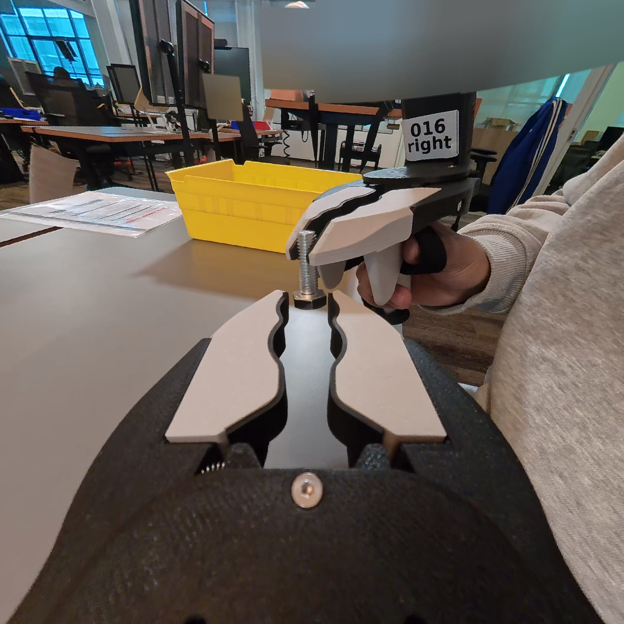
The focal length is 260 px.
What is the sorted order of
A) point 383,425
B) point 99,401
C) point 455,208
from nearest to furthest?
1. point 383,425
2. point 455,208
3. point 99,401

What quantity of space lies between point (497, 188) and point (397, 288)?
7.002ft

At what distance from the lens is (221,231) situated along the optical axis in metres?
0.431

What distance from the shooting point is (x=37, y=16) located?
4.868 metres

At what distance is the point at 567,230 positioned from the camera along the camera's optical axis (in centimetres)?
20.0

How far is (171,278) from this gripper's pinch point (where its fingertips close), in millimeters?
277

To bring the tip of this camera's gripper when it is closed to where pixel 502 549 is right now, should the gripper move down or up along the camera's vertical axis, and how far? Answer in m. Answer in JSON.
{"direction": "down", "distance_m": 0.048}

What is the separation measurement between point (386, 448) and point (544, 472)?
0.169 meters

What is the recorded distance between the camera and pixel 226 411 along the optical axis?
0.226 feet

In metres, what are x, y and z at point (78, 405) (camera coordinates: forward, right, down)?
(0.194, -0.173, 0.069)

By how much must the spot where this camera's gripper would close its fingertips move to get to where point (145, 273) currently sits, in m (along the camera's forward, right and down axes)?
(0.210, -0.224, -0.043)

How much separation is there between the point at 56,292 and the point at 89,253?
0.110 meters

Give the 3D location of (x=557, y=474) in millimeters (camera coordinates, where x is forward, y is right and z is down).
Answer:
(151, 141, 93)

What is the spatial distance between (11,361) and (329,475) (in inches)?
12.19

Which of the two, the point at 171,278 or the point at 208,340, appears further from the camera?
the point at 171,278

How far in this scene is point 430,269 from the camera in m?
0.162

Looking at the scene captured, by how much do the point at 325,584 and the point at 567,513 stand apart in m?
0.176

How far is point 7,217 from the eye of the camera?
0.480 m

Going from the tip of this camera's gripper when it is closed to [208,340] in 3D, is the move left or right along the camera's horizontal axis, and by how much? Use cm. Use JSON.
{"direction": "left", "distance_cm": 3.6}

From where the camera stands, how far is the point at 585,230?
0.611 feet

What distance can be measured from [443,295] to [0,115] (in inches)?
211.87

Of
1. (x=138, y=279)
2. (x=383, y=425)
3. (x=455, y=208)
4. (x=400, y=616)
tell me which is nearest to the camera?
(x=400, y=616)

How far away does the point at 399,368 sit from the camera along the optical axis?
0.268 ft

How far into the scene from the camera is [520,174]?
1.680 m

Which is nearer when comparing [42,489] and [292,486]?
[292,486]

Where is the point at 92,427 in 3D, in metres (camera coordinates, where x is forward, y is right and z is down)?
(0.182, -0.153, 0.080)

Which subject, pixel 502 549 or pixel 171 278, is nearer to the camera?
pixel 502 549
